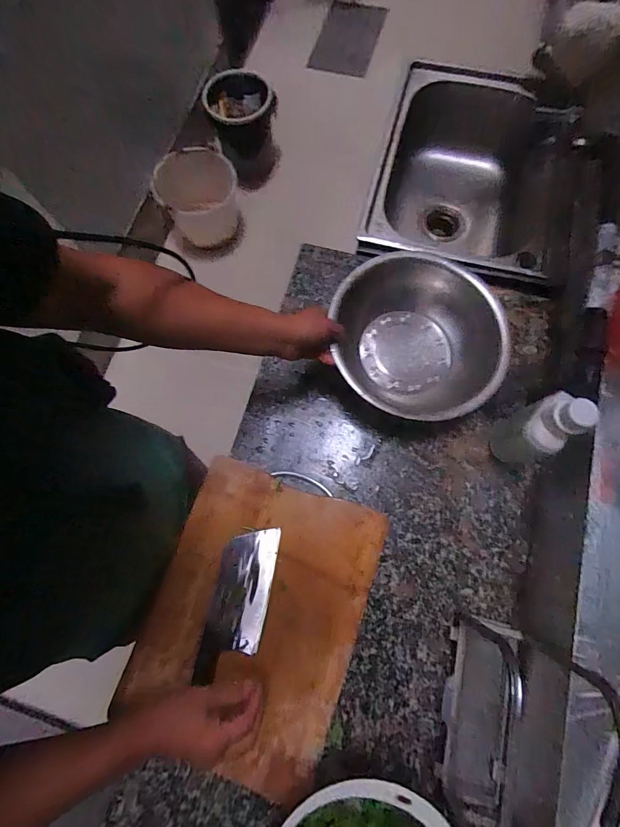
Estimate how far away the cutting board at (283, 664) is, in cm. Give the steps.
Endpoints: (329, 496), (223, 776)
Real size: about 44.2 cm
Apparent size = sqrt((329 - 223)^2 + (776 - 496)^2) = 299 px
Focal length: about 370 px
Depth = focal length * real size / apparent size = 370 * 44.2 / 299 = 54.7 cm
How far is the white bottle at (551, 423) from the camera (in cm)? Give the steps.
Endpoints: (493, 456), (595, 403)
Real size: about 16.3 cm
Apparent size = sqrt((595 - 493)^2 + (456 - 403)^2) = 115 px
Depth = focal length * real size / apparent size = 370 * 16.3 / 115 = 52.4 cm
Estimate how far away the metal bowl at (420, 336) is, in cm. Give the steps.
Endpoints: (330, 347), (511, 347)
Real size: about 29.5 cm
Apparent size = 511 - 330 = 181 px
Depth = focal length * real size / apparent size = 370 * 29.5 / 181 = 60.3 cm
